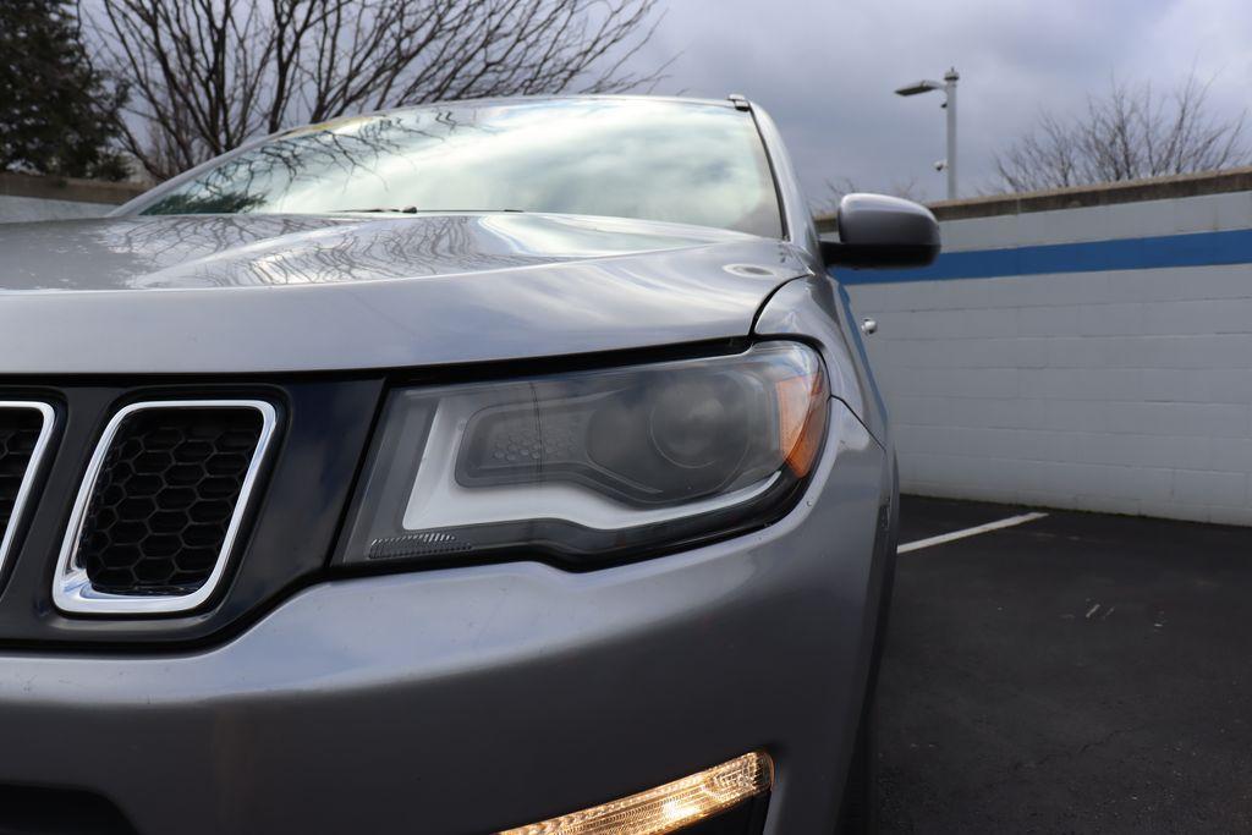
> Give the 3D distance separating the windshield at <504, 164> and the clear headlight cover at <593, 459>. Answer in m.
Approx. 1.06 m.
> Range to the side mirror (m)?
Approx. 2.38 m.
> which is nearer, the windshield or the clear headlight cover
The clear headlight cover.
